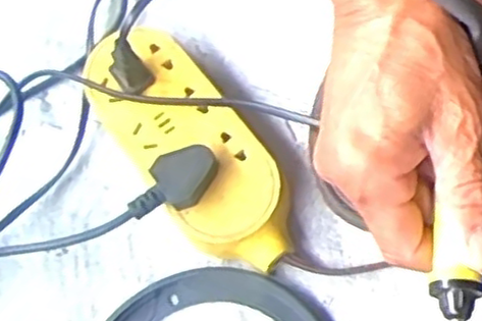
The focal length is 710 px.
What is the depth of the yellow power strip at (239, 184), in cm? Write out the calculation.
Endpoints: (100, 41), (280, 258)
True size ~ 18.3 cm
Apparent size = sqrt((280 - 100)**2 + (258 - 41)**2) = 282 px
Depth = focal length * true size / apparent size = 710 * 18.3 / 282 = 46.1 cm
